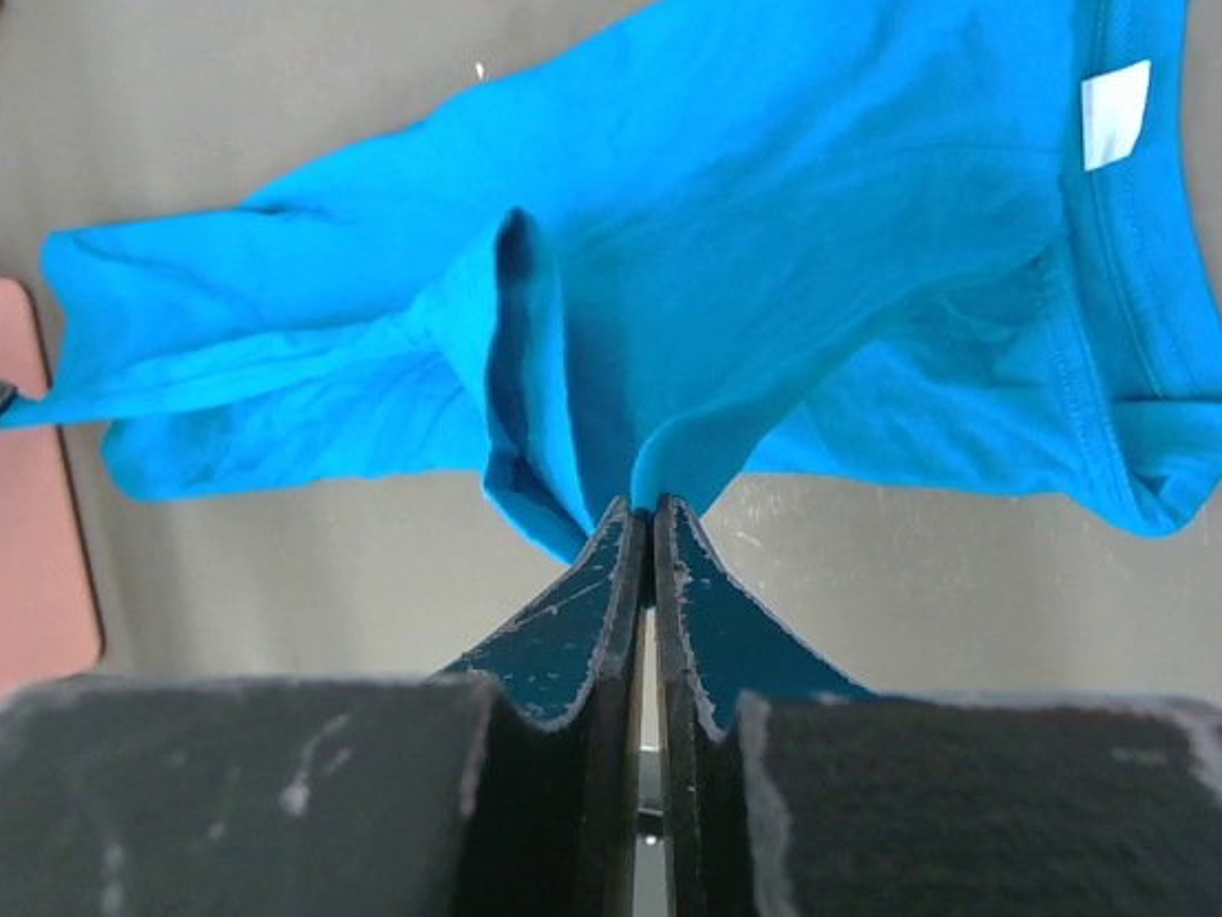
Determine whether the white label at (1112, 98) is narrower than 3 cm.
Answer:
yes
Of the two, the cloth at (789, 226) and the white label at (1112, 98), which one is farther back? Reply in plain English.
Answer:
That's the cloth.
